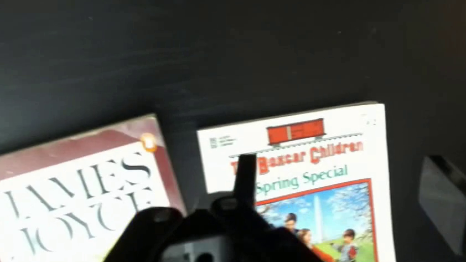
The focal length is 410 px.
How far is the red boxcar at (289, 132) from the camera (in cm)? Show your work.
Actual size ≈ 4.2 cm
Edge pixels: (268, 136), (324, 127)
Size in the image = √((324 − 268)² + (136 − 127)²) = 57 px
Depth = focal length × actual size / size in the image = 410 × 4.2 / 57 = 30.2 cm
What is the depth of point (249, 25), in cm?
27.8
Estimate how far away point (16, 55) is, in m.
0.234
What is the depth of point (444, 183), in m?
0.143
